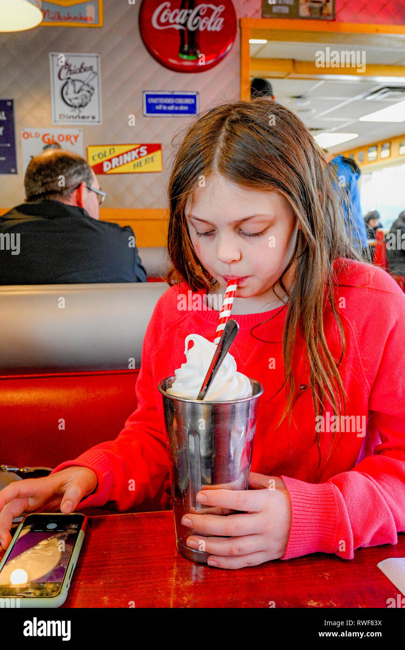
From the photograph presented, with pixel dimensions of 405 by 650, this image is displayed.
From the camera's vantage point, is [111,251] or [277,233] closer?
[277,233]

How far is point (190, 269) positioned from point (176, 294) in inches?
3.6

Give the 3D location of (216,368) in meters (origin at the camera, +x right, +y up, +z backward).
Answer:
(0.02, -0.06, -0.64)

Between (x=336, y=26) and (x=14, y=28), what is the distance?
2548 millimetres

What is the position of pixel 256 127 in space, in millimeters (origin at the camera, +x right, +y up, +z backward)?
(92, 340, -868)

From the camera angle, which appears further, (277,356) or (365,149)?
(365,149)

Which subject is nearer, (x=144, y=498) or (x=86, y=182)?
(x=144, y=498)

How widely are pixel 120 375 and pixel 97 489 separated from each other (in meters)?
0.53

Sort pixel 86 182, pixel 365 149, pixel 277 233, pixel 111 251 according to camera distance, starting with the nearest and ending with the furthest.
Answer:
pixel 277 233 < pixel 111 251 < pixel 86 182 < pixel 365 149

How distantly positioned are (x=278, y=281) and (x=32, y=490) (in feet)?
1.98

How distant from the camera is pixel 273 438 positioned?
1022 mm

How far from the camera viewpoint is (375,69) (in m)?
5.90

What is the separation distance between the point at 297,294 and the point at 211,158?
299 mm

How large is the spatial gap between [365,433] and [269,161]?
59 cm

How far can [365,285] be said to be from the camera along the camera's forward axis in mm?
1026

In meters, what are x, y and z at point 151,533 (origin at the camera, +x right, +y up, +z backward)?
(-0.07, -0.30, -0.73)

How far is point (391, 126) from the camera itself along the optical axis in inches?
437

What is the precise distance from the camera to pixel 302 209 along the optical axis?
86 centimetres

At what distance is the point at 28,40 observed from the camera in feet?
12.4

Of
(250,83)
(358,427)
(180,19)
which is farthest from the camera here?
(250,83)

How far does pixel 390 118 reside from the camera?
33.5ft

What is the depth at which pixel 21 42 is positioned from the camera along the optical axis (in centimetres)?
378
